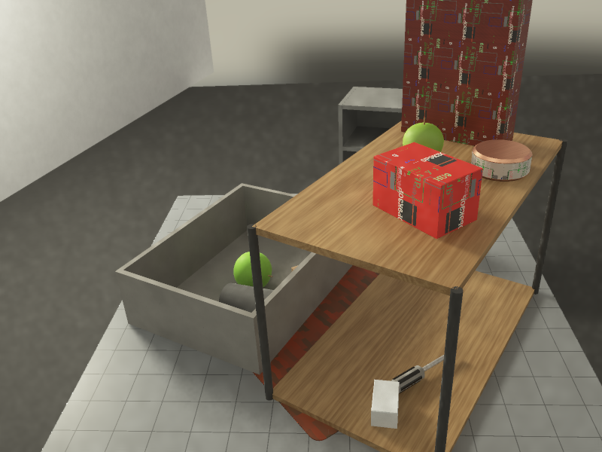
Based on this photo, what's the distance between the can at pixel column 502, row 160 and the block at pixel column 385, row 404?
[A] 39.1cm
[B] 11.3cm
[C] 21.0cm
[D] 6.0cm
A
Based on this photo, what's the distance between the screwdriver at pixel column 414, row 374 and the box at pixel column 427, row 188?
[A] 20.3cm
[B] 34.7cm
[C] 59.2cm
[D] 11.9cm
B
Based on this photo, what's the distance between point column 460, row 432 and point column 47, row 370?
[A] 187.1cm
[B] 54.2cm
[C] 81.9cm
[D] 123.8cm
A
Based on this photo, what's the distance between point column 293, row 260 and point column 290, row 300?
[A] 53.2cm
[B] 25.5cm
B
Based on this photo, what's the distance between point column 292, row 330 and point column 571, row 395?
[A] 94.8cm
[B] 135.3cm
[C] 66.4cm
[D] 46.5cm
D
